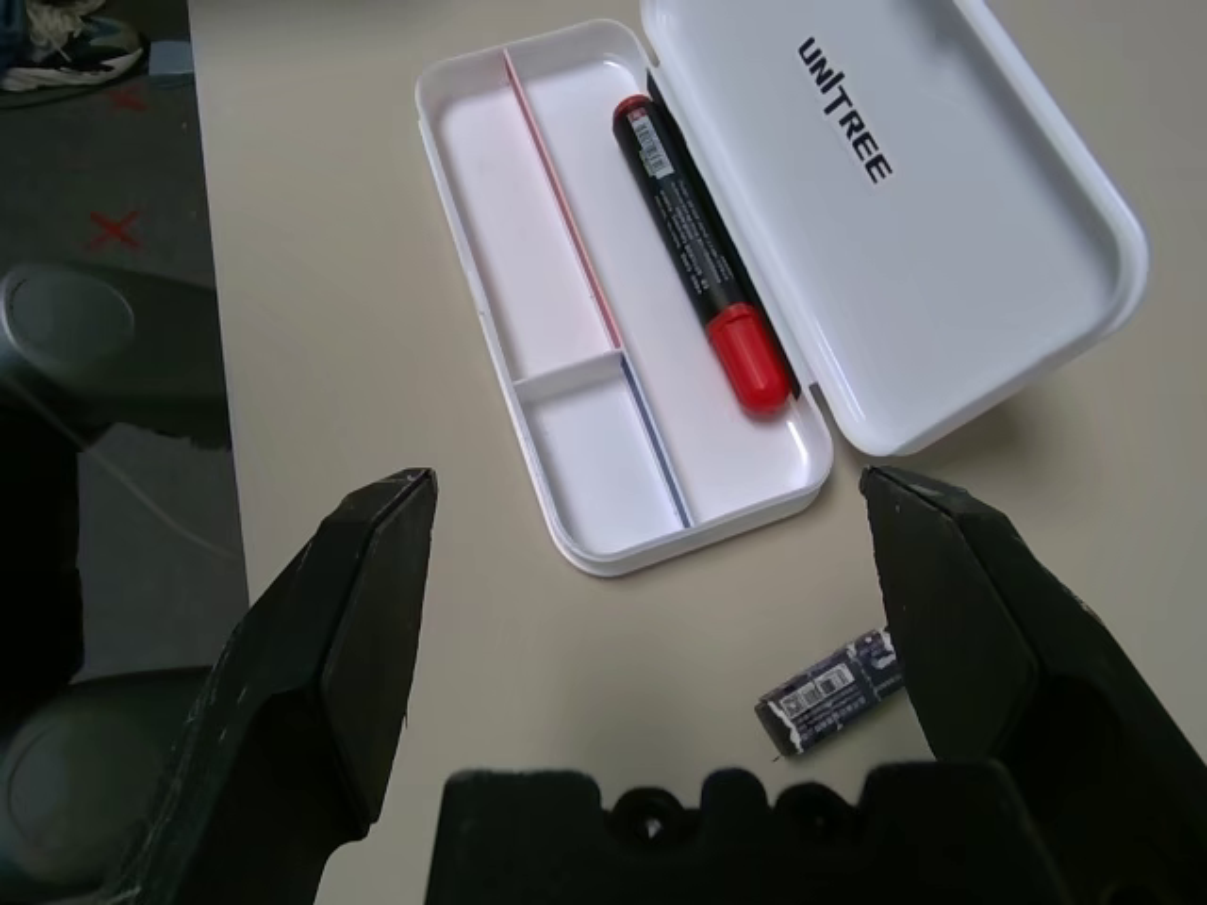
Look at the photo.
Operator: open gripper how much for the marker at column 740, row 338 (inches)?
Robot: Looks like 0.6in.
